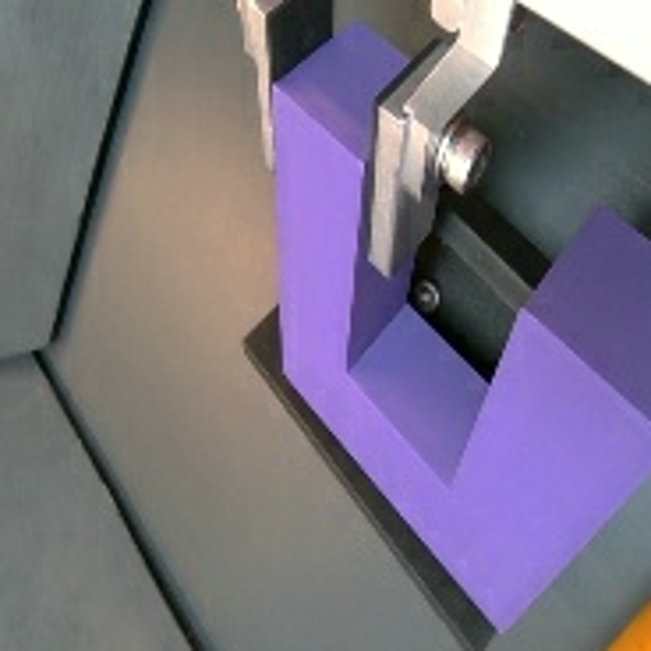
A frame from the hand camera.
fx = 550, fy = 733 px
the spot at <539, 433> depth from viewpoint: 0.12 m
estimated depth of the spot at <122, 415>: 0.33 m
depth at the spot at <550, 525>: 0.13 m
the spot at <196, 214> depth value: 0.28 m
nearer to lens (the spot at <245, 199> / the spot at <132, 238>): the spot at <245, 199>
